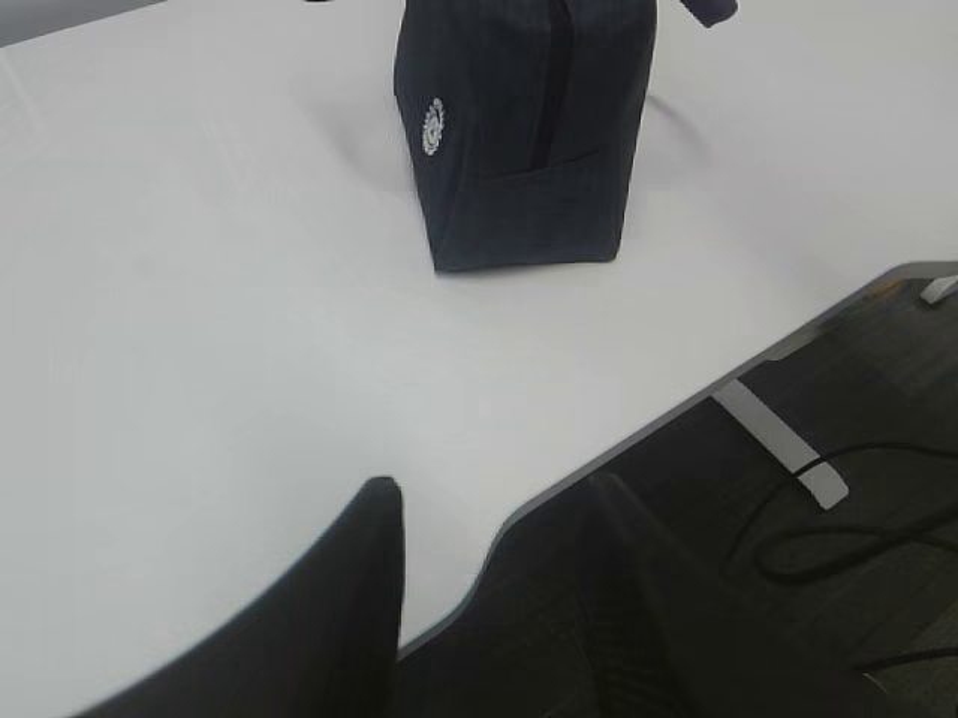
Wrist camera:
How far is the bag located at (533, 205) laterally from where the fingertips are? A rough figure will do. Tell me briefly. -> Around 1 inch right.
How far does the arm still need to advance before the fingertips are even with the bag? A rough figure will do. Tell me briefly. -> Estimated 12 inches.
